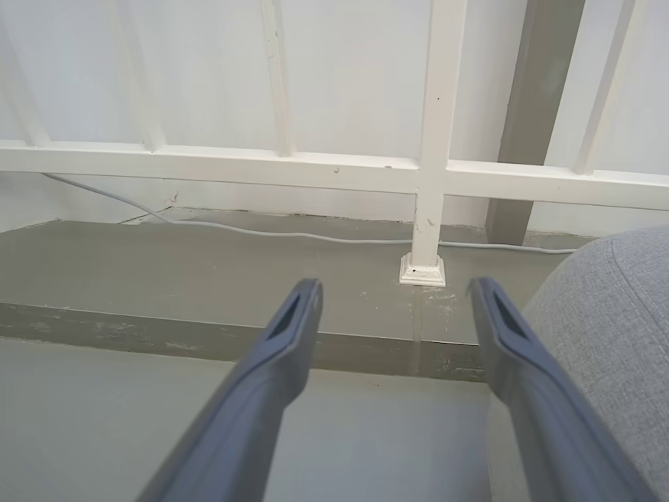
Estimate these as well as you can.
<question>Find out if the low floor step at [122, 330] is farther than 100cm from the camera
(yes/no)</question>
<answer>no</answer>
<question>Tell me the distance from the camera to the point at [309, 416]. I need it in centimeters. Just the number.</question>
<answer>48.1</answer>
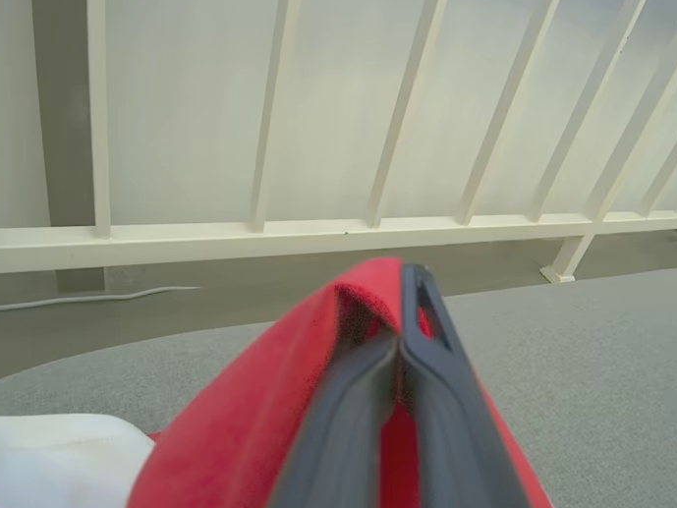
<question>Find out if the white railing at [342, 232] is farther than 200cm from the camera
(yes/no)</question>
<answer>no</answer>
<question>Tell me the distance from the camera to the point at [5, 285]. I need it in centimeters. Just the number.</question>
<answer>68.5</answer>
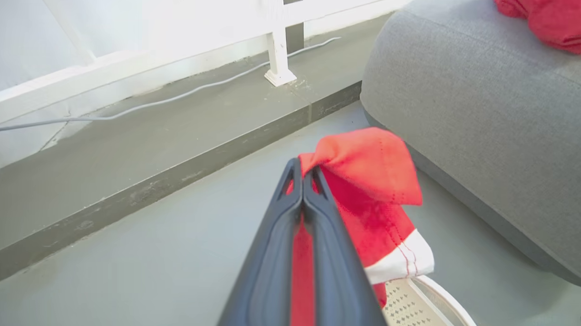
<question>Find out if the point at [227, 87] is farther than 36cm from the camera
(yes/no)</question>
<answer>yes</answer>
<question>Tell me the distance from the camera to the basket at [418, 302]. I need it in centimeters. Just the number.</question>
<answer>29.7</answer>
